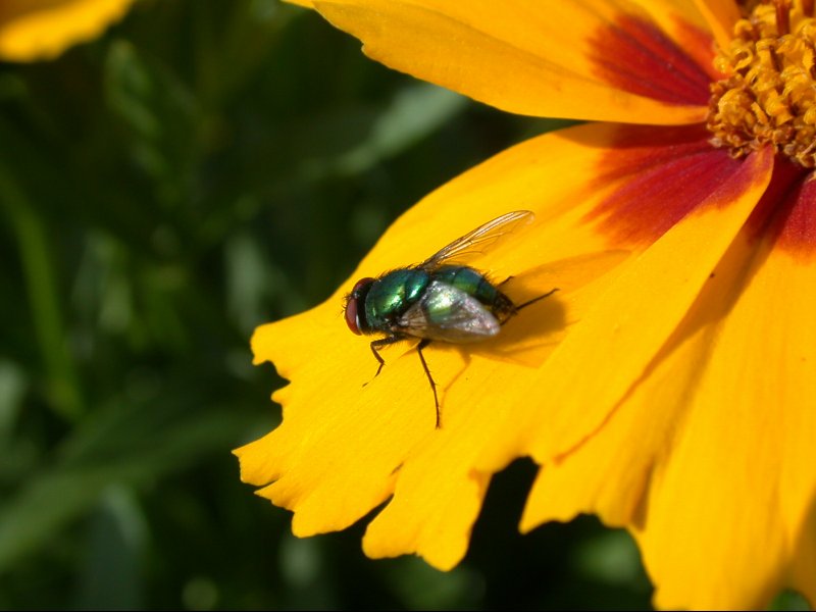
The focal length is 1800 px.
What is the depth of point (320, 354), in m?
0.095
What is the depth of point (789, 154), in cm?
9.5
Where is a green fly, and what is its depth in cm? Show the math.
Pixel: (437, 298)
Edge pixels: (355, 333), (532, 218)
Span in pixels = sqrt((532 - 355)^2 + (333 - 218)^2) = 211 px
Actual span ≈ 1.1 cm
Distance = focal length * actual span / span in pixels = 1800 * 1.1 / 211 = 9.4 cm
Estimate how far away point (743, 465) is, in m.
0.081
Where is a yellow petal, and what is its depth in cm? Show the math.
Pixel: (472, 383)
Edge pixels: (298, 532), (604, 129)
Span in pixels = sqrt((604 - 298)^2 + (532 - 129)^2) = 506 px
Actual span ≈ 2.6 cm
Distance = focal length * actual span / span in pixels = 1800 * 2.6 / 506 = 9.2 cm
